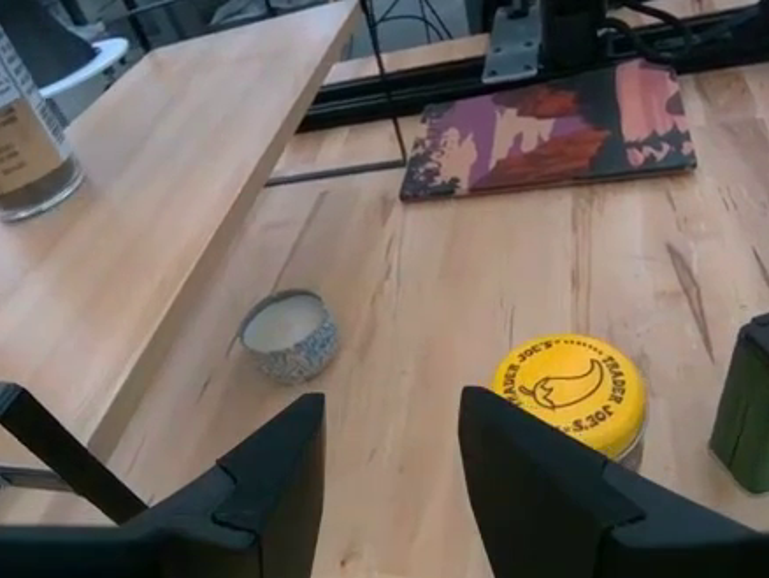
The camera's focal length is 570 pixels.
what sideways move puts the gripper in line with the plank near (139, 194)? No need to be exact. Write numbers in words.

One hundred sixteen millimetres to the left.

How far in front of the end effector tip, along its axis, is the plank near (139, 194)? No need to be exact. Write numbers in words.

One hundred ninety-eight millimetres.

